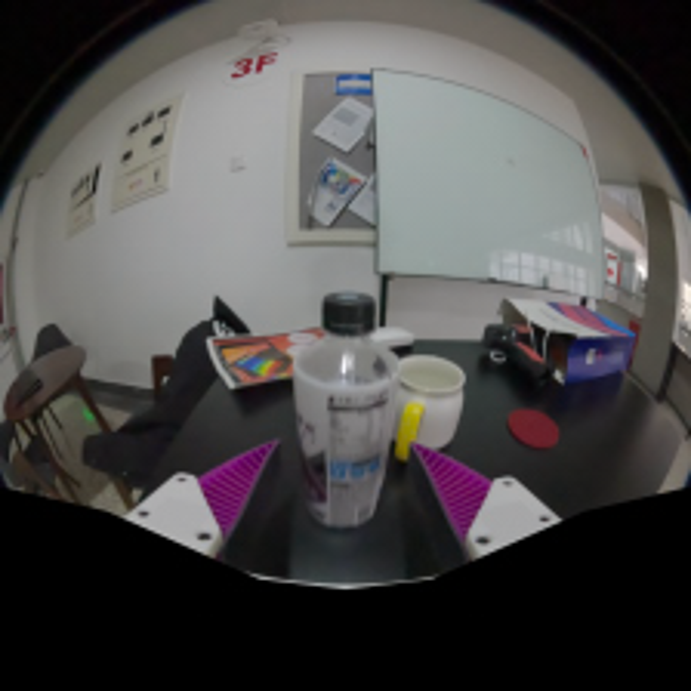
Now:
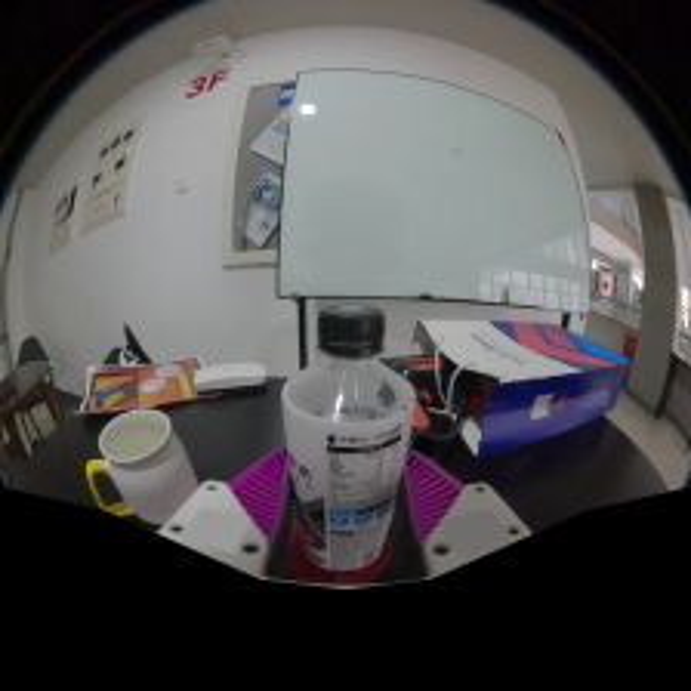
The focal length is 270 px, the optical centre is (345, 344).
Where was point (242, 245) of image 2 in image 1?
[308, 223]
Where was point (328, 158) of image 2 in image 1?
[414, 156]
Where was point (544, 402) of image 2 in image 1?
[591, 354]
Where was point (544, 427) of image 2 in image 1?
[591, 370]
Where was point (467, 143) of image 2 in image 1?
[517, 154]
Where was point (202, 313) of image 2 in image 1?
[263, 288]
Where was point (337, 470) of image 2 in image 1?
moved
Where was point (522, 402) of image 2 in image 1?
[582, 352]
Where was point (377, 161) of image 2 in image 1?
[453, 164]
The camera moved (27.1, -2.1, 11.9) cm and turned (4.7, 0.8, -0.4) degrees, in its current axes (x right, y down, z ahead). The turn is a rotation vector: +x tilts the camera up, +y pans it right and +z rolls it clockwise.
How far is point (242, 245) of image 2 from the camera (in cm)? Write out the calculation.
Same point in image 1: (308, 223)
Lens distortion: too large to triangulate
Estimated depth: about 106.8 cm
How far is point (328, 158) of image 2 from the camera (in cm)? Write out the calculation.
Same point in image 1: (414, 156)
Lens distortion: too large to triangulate
Estimated depth: about 64.9 cm
